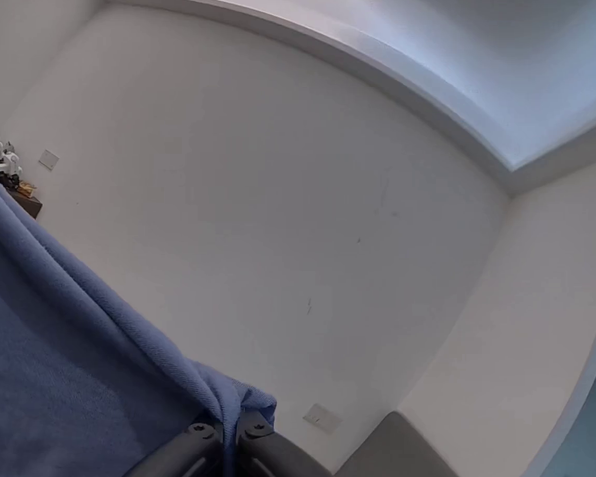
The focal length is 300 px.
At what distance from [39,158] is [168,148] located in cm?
97.1

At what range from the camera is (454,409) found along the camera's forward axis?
0.96 metres

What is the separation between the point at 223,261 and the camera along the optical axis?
4.445ft

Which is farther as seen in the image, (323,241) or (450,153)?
(450,153)

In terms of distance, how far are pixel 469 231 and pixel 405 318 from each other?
0.61m

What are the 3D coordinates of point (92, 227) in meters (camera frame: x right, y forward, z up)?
(-1.096, 1.337, 0.100)

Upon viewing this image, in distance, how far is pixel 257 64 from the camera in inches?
61.36

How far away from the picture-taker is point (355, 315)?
4.450 ft

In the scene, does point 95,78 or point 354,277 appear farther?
point 95,78

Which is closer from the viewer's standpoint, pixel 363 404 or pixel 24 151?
pixel 363 404

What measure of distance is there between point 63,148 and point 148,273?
104.8 centimetres

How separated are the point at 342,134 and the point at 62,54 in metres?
2.21

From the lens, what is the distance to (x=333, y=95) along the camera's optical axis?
5.083 feet

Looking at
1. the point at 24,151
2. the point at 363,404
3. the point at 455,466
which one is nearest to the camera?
the point at 455,466

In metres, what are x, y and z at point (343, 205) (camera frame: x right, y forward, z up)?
(0.224, 1.442, 0.164)

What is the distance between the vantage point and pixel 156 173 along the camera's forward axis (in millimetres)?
1408

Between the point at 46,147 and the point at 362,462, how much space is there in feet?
8.45

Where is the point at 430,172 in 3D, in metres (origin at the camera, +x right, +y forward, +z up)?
(0.720, 1.513, 0.366)

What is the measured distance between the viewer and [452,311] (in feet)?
4.58

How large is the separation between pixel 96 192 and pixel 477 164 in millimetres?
2176

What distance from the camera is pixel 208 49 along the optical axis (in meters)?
1.57

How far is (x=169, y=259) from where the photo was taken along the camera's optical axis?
1.34 meters

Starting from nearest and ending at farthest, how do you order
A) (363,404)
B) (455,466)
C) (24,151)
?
(455,466) < (363,404) < (24,151)
